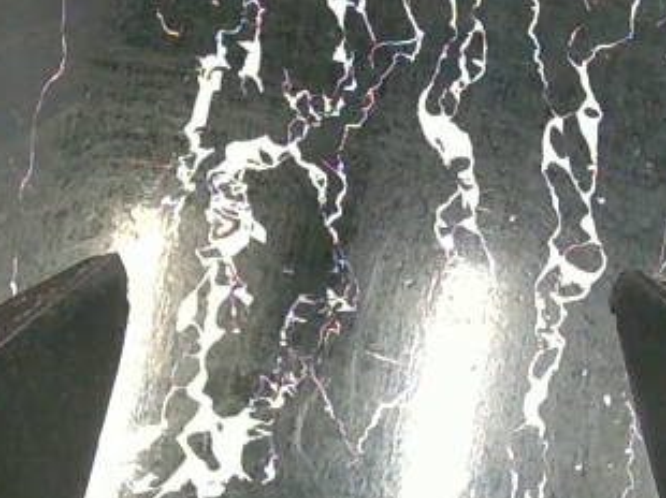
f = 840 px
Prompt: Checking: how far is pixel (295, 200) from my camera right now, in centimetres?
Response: 34.3

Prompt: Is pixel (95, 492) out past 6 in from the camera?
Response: yes

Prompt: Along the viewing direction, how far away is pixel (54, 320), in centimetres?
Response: 11.6

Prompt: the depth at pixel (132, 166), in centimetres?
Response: 34.1

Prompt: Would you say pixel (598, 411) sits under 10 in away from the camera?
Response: no

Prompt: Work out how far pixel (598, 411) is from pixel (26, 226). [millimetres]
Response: 244

